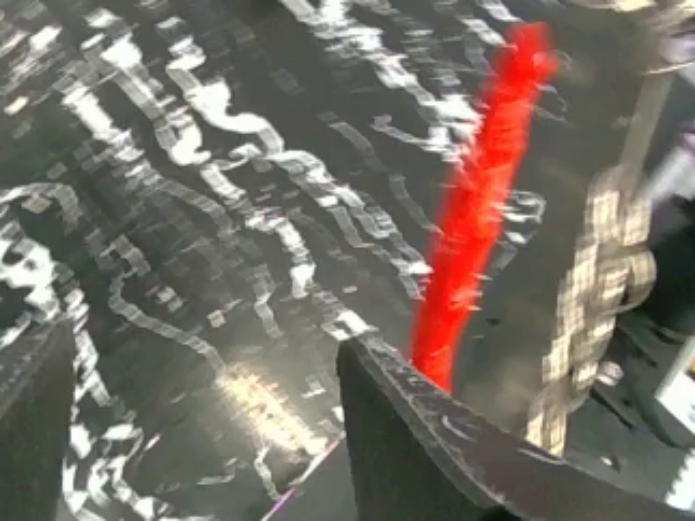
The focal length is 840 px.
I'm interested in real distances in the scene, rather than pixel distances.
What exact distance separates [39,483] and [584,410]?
0.449 meters

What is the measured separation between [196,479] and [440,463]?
1.076 ft

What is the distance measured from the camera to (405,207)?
0.542 m

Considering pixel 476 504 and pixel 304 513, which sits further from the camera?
pixel 304 513

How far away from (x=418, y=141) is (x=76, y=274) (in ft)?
0.846

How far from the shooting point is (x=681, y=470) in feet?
1.764

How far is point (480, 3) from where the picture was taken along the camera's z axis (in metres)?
0.676

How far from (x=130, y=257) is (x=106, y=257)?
0.013 meters

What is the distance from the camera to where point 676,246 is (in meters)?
0.547

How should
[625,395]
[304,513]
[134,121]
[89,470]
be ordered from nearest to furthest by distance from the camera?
1. [89,470]
2. [304,513]
3. [134,121]
4. [625,395]

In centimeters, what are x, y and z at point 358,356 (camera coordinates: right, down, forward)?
(0.1, 1.6, 14.2)

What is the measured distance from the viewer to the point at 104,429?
39.2 cm

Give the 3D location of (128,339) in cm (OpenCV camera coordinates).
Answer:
(-11.2, 4.0, 41.8)

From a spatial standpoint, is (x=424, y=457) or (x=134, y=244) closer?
(x=424, y=457)

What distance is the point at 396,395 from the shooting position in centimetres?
12.1

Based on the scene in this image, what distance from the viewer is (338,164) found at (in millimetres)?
534

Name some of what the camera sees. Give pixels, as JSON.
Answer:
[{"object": "coil", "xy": [597, 291]}]

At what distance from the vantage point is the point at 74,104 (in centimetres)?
46.6
